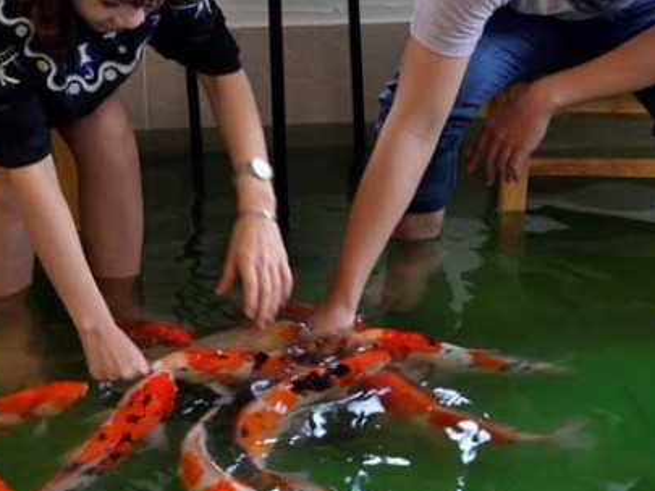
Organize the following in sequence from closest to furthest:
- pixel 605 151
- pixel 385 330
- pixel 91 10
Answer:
pixel 91 10 < pixel 385 330 < pixel 605 151

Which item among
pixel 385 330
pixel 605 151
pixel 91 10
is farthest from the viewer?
pixel 605 151

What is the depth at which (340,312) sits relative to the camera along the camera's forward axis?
2.55 metres

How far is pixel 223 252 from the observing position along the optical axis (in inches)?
125

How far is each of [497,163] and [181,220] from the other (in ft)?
2.69

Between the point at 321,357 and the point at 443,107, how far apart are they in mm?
454

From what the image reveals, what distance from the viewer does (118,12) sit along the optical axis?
84.5 inches

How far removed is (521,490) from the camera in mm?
2229

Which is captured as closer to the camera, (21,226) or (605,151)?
(21,226)

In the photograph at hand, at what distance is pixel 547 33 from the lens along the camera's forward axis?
290 centimetres

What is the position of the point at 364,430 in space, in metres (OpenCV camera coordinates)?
(0.06, 0.28, 2.39)

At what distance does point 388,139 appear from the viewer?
2.54 m

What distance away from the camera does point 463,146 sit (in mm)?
3890

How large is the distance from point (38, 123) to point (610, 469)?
39.5 inches

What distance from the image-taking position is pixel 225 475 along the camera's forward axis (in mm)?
2130

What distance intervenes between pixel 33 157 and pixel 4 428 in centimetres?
42

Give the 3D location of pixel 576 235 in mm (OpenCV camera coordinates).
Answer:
(517, -22, 3240)

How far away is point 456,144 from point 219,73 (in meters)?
0.62

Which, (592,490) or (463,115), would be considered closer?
(592,490)

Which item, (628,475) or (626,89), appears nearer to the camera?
(628,475)

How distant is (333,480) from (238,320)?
0.58 m

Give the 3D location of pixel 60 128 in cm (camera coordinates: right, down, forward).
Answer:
(-49, -21, 281)

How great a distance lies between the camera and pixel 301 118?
4053 millimetres
